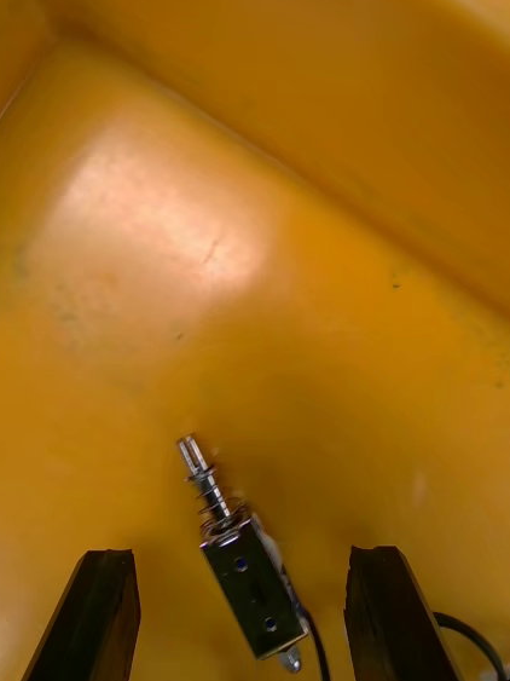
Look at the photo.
Prompt: Tell me how far it is between the surface at <171, 417> and the surface at <429, 88>.
Response: 90 mm

Prompt: Tell me how far it is between the surface at <123, 111> and the surface at <208, 461>.
Response: 93 mm

Prompt: Tell me how far it is between the surface at <216, 253> and the surface at <154, 566>.
Response: 81 mm

Prompt: How far is the surface at <123, 111> from where the picture was taken?
Response: 121 mm

